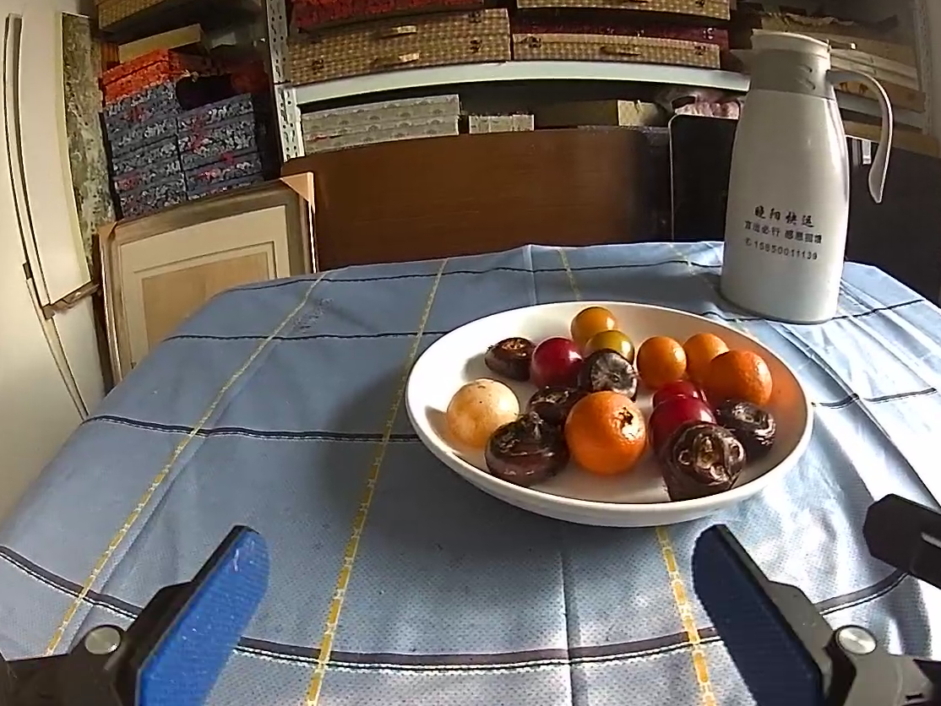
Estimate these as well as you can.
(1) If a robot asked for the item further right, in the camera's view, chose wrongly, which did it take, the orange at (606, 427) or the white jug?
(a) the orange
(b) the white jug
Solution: (a)
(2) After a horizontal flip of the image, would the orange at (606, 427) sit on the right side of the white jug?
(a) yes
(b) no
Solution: (a)
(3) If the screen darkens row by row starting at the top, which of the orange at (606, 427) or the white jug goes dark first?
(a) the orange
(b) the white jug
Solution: (b)
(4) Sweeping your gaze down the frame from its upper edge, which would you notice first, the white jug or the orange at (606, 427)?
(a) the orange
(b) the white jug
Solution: (b)
